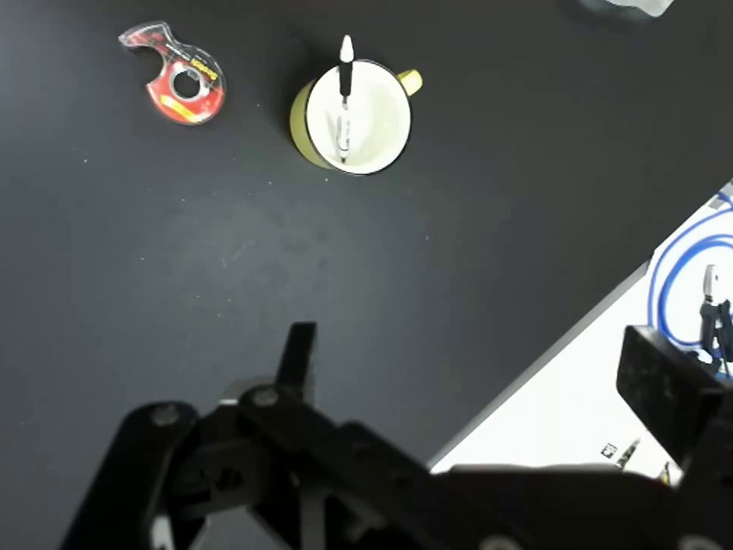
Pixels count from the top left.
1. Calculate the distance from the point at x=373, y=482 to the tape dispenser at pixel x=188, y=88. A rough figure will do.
48 centimetres
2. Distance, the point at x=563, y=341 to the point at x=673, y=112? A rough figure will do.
32 centimetres
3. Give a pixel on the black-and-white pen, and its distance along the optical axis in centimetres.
x=345, y=76, 46 centimetres
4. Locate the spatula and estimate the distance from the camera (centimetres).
I can't answer that: there isn't a spatula in the photo.
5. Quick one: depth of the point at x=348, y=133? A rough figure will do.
48 centimetres
